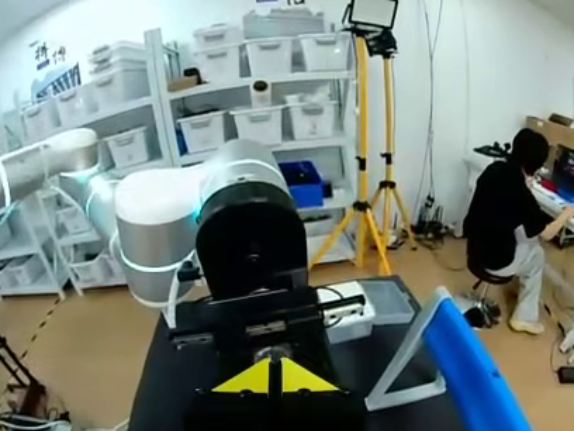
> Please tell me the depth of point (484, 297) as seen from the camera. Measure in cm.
159.4 cm
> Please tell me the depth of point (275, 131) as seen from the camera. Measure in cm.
167.5 cm
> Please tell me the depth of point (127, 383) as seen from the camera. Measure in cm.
129.5 cm
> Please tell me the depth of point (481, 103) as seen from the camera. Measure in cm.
223.1 cm
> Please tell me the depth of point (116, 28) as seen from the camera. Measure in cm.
173.7 cm
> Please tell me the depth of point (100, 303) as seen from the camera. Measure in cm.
194.8 cm
